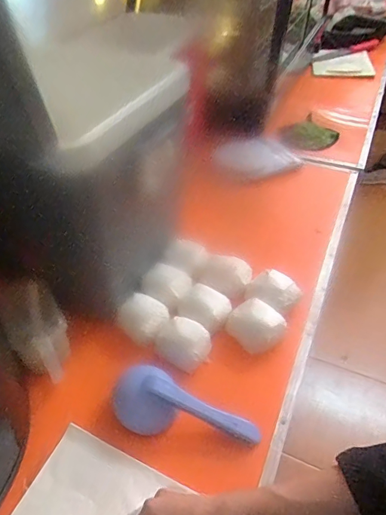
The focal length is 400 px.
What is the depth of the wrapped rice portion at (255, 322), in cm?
64.9
